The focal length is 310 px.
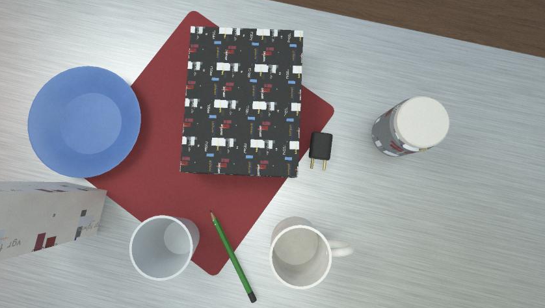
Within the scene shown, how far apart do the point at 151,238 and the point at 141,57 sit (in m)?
0.286

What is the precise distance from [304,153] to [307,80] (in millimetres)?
116

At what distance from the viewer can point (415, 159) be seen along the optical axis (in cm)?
47.7

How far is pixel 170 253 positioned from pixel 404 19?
136.3cm

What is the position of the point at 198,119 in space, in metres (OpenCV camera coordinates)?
(-0.100, -0.046, 0.419)

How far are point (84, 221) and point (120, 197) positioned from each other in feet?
0.194

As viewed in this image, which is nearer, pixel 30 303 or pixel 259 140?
pixel 259 140

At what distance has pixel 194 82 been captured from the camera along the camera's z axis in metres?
0.424

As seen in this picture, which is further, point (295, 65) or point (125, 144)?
point (125, 144)

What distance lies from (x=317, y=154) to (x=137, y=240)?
0.272 m

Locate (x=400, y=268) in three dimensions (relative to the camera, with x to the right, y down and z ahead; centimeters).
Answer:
(19.1, 17.1, 46.1)

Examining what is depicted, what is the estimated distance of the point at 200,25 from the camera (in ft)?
1.649

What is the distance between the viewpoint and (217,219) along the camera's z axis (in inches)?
18.31

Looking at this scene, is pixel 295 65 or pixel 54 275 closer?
pixel 295 65

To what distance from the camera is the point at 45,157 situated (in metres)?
0.465

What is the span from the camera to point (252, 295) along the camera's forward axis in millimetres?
450

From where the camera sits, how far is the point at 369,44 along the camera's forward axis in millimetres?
497

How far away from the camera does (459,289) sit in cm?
45.7

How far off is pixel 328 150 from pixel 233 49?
198mm

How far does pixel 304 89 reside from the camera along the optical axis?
0.490 m

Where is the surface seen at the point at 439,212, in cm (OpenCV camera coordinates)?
(25.5, 8.9, 46.8)
